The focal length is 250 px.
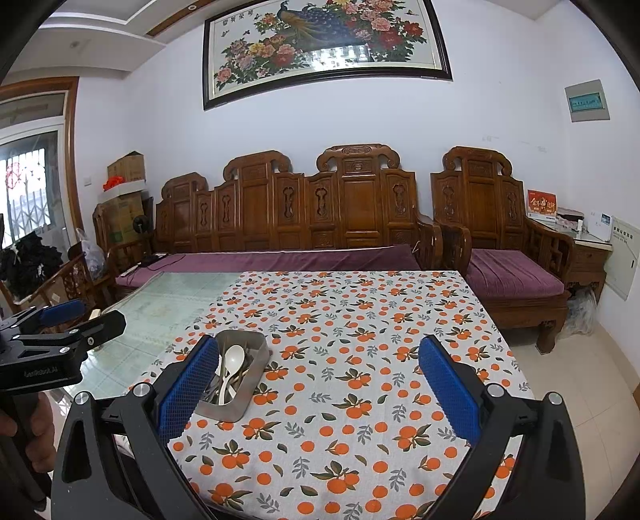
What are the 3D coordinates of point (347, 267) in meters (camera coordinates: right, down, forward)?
(0.143, -0.013, 1.237)

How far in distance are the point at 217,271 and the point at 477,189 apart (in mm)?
1684

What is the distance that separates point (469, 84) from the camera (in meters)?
1.052

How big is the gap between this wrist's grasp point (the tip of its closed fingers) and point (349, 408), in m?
0.322

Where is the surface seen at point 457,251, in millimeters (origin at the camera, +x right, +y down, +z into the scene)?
(603, -81, 945)

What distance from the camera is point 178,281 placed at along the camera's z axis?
97.3 cm

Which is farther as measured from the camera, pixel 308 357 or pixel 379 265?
pixel 379 265

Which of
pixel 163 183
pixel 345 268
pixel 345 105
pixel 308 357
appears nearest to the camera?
pixel 308 357

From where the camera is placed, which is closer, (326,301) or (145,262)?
(326,301)

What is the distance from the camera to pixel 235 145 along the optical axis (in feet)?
5.150

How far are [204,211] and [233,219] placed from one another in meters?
0.290

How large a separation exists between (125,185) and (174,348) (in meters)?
1.852

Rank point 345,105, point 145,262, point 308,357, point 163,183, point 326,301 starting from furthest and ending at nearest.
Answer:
point 163,183 → point 145,262 → point 345,105 → point 326,301 → point 308,357

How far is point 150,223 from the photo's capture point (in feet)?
6.175

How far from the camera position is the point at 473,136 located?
1197 millimetres

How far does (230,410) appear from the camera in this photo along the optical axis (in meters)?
0.338

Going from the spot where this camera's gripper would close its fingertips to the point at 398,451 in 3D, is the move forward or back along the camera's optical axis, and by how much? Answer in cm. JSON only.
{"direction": "forward", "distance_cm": 15.1}

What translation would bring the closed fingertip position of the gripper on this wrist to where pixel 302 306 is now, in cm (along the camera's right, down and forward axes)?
(-4.9, 6.9, 58.5)

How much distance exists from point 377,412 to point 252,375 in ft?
0.773

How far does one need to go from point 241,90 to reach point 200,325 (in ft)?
5.470

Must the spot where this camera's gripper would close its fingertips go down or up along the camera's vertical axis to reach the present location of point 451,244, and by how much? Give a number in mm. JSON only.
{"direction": "up", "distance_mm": 152}

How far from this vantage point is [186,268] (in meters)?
1.452

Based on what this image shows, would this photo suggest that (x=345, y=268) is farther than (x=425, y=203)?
No

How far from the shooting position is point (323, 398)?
1.316 ft

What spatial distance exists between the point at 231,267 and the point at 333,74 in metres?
1.417

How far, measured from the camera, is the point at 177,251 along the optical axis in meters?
1.856

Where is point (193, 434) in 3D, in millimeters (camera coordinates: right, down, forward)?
(-218, 287, 319)
